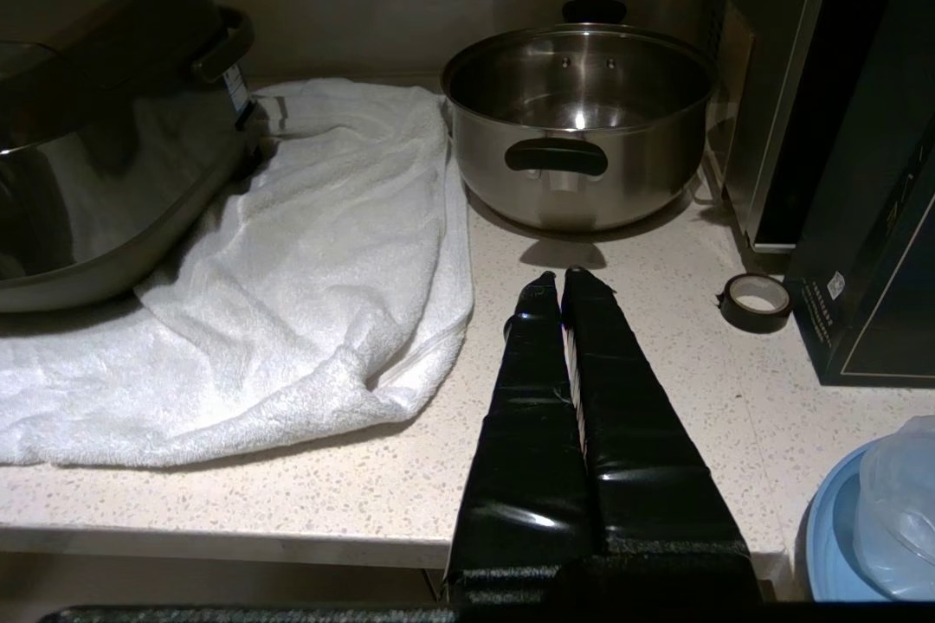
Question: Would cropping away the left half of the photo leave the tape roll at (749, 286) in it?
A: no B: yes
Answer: B: yes

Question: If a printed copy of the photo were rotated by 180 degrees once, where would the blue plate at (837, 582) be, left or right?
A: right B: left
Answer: B: left

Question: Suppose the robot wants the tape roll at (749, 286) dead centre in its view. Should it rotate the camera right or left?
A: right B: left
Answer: A: right

